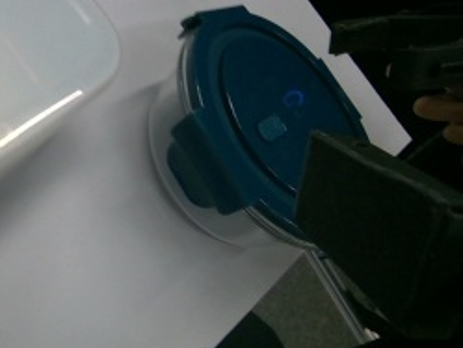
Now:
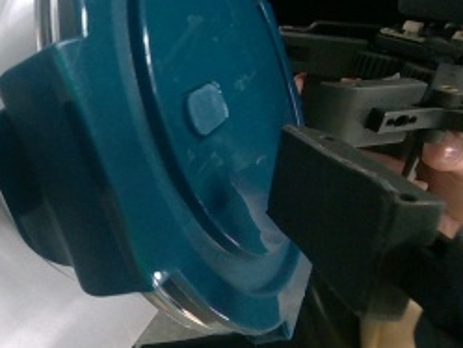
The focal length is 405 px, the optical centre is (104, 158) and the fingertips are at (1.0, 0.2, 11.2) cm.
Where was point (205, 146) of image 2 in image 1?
[272, 146]
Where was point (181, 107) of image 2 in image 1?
[254, 130]
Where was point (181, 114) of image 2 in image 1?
[255, 134]
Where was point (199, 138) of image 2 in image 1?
[268, 143]
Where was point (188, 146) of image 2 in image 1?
[262, 148]
